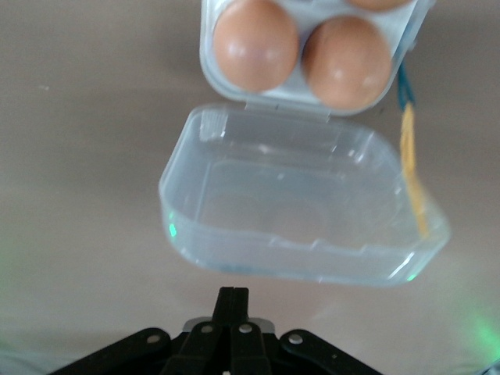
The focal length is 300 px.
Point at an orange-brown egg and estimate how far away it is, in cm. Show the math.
Location: (255, 34)
Endpoints: (213, 46), (298, 46)
Apparent span = 298 − 213 = 85 px
Physical span ≈ 4.1 cm
Depth = focal length × physical span / apparent span = 300 × 4.1 / 85 = 14.5 cm
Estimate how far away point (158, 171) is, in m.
0.24
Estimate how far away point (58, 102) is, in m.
0.20
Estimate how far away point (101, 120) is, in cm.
21.0
